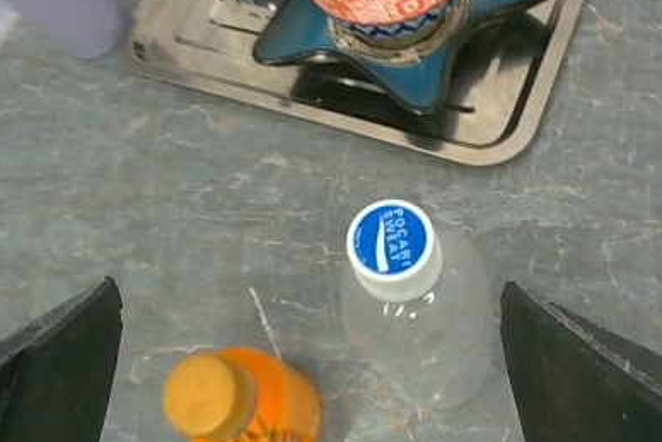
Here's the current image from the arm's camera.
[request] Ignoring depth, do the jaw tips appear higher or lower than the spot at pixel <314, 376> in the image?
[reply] higher
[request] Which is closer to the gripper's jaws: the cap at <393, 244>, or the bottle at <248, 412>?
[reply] the cap
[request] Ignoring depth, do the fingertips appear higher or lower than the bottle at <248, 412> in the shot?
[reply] higher
